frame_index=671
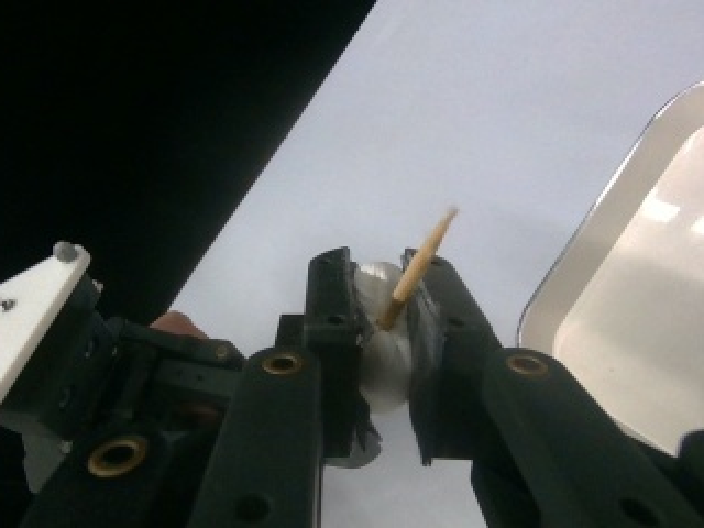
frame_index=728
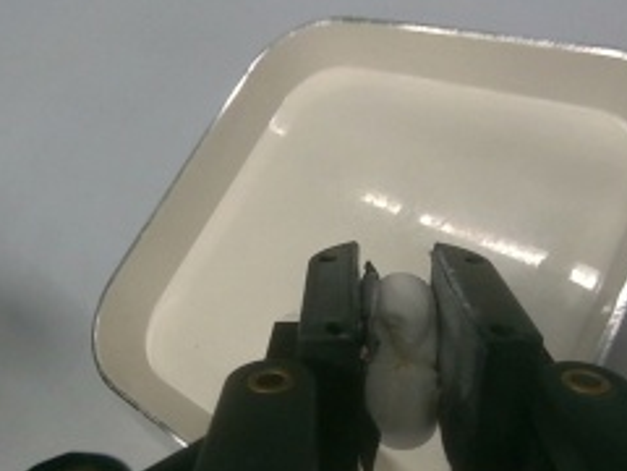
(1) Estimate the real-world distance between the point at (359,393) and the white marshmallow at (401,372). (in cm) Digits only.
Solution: 1.4
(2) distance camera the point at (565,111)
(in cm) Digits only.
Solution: 17.2
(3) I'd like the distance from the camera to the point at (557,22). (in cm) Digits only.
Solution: 19.1
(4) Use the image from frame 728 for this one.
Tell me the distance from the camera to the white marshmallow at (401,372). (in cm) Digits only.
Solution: 9.1
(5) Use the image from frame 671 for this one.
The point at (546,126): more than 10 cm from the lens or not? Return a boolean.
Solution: True
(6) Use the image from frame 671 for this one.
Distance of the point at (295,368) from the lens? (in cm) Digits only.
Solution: 7.2
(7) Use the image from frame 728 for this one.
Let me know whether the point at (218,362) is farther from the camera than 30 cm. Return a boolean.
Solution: False
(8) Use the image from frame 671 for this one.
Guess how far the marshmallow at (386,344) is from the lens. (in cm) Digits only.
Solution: 10.1
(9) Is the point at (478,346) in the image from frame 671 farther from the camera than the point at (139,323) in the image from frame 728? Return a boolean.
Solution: False
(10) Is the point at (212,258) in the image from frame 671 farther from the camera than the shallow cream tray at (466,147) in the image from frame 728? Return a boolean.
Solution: True
